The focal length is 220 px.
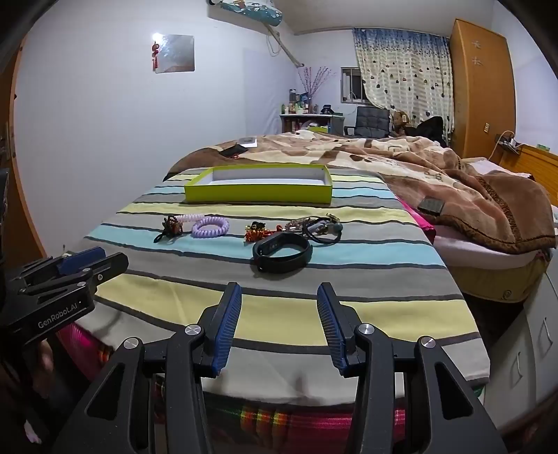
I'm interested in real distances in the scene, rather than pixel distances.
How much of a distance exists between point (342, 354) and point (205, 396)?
0.327 feet

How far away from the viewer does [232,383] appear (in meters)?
0.114

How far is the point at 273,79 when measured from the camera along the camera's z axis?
7.183ft

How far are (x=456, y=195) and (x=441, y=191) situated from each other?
0.210 feet

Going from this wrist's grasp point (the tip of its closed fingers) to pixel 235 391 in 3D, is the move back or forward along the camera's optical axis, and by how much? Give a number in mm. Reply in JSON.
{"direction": "back", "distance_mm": 20}

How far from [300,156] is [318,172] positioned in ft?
1.838

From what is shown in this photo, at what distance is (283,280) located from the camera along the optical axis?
204 mm

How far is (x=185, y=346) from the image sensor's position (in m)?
0.065

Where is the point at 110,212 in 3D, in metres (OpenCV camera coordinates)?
(-1.239, -0.164, 1.236)

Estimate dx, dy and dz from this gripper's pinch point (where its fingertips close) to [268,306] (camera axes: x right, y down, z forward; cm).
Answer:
(-0.8, 2.4, 4.6)

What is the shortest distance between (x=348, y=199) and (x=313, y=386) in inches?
12.83

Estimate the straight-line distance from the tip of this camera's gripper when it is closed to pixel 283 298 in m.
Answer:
0.057

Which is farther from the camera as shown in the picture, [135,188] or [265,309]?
[135,188]

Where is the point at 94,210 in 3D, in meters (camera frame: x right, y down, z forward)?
(-1.315, -0.176, 1.116)

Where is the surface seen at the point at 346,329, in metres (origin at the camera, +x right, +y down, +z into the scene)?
(0.028, 0.037, 0.076)

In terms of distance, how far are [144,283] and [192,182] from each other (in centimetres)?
26.9

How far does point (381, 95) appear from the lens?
6.585 feet

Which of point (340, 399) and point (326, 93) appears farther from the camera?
point (326, 93)

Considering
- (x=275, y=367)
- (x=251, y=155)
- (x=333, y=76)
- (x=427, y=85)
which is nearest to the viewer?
(x=275, y=367)

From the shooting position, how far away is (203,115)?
5.379 ft

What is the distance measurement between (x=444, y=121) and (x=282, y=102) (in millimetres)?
2091

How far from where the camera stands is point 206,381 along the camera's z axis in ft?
0.374

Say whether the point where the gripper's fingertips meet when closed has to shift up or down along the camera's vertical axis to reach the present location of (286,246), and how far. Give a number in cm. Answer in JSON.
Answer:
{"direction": "up", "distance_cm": 2.2}

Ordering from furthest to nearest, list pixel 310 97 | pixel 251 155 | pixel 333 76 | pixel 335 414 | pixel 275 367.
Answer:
1. pixel 310 97
2. pixel 333 76
3. pixel 251 155
4. pixel 275 367
5. pixel 335 414

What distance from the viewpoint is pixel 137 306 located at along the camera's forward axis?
16.7 cm

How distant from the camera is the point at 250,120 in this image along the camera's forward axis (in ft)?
7.048

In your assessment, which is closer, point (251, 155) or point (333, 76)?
point (251, 155)
